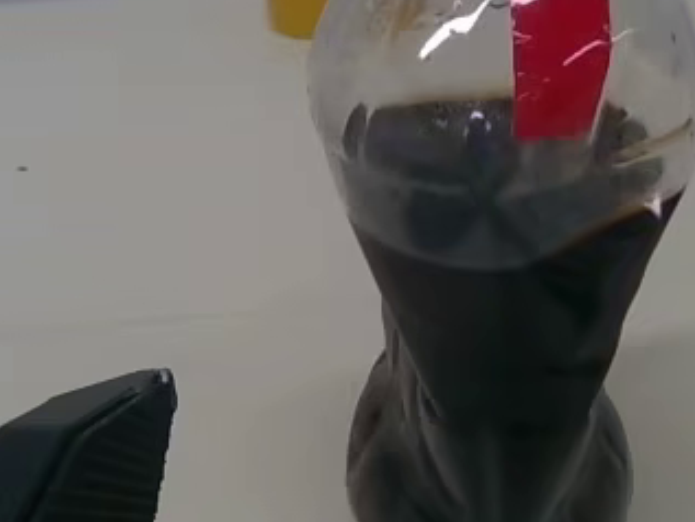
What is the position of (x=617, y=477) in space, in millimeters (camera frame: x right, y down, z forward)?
(53, 42, 163)

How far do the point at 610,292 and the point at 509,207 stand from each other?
0.021 metres

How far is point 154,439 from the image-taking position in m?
0.096

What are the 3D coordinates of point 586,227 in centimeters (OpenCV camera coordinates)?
(2.9, -0.4, 10.2)

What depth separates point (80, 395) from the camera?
0.294 feet

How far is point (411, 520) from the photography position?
6.04 inches

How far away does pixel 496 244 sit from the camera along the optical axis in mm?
104

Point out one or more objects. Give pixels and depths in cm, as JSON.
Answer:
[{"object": "bottle", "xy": [509, 268], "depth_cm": 10.5}, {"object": "dark drink", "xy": [492, 422], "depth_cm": 12.5}]

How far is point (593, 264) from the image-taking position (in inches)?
4.16

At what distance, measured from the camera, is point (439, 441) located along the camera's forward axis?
0.136m

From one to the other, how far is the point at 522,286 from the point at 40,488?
61 mm

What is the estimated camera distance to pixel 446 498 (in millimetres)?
146

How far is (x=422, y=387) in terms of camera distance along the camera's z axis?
130mm
